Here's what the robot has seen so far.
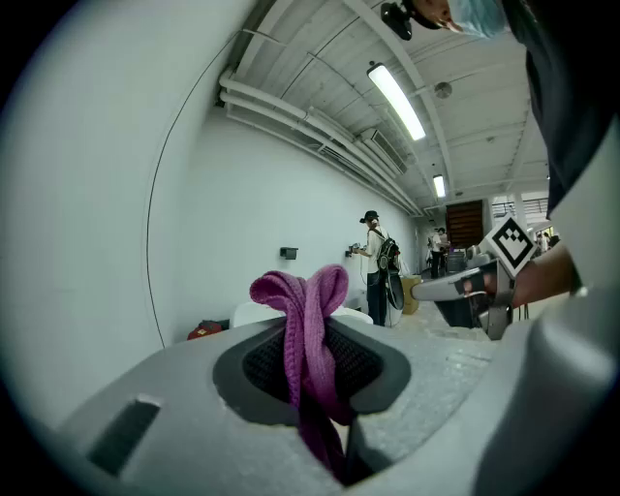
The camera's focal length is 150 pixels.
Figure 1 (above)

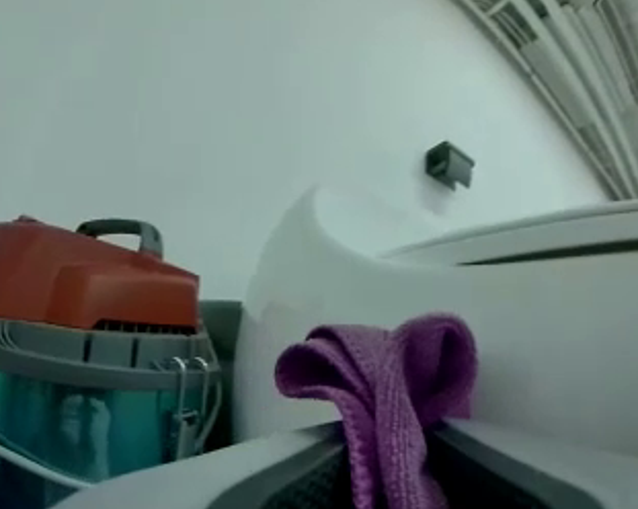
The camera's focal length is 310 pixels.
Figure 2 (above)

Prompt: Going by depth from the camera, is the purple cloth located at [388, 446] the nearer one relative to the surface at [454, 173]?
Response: Yes

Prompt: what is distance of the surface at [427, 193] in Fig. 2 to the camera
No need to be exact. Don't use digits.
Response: One hundred eight centimetres

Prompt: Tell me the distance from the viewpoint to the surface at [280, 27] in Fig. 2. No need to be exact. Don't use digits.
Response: Eighty-nine centimetres

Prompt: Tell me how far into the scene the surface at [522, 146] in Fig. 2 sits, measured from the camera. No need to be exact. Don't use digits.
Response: One hundred sixty-two centimetres

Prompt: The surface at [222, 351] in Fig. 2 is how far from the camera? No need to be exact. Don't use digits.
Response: Fifty-two centimetres

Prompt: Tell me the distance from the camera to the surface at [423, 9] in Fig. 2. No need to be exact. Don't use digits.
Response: One hundred thirty-eight centimetres

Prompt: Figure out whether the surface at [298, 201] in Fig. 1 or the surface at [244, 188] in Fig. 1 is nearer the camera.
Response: The surface at [244, 188] in Fig. 1

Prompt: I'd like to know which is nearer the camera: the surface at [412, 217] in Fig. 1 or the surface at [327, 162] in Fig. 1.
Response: The surface at [327, 162] in Fig. 1

